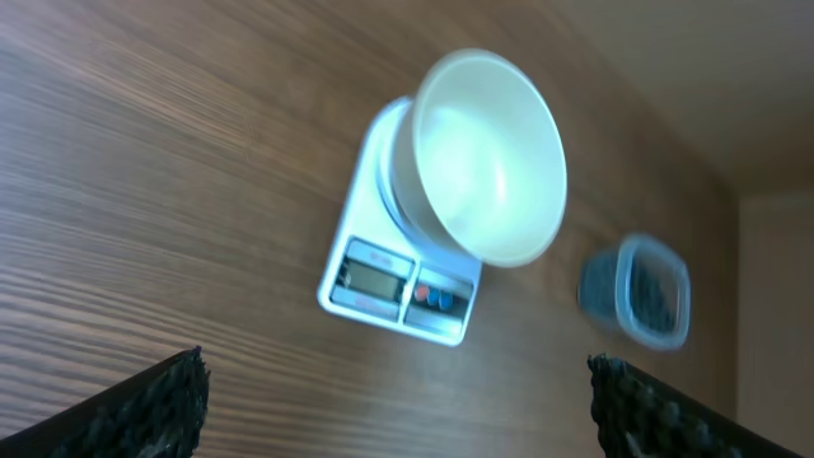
Ignoring sideways offset, the scale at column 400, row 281 is ahead of the fingertips along the gripper's axis by 230 millimetres.
Measured left/right from the fingertips, the scale sits 6 millimetres to the left.
